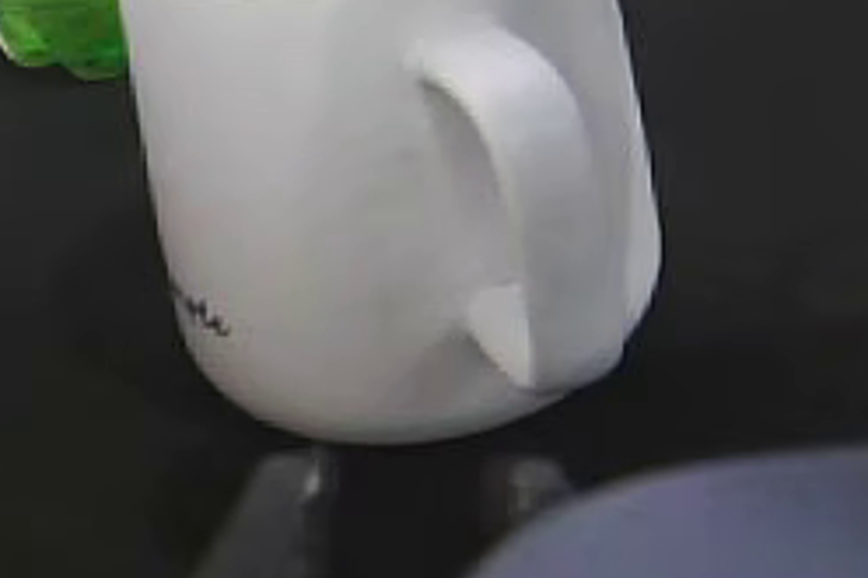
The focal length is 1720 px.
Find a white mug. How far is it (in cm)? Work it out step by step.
Pixel: (369, 162)
Edge pixels: (148, 164), (630, 78)
Apparent size = √((630 - 148)² + (164 - 78)²) = 490 px
Actual size ≈ 8.2 cm
Distance = focal length · actual size / apparent size = 1720 · 8.2 / 490 = 28.8 cm
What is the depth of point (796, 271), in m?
0.31
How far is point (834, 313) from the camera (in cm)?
30.2
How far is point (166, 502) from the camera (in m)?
0.28
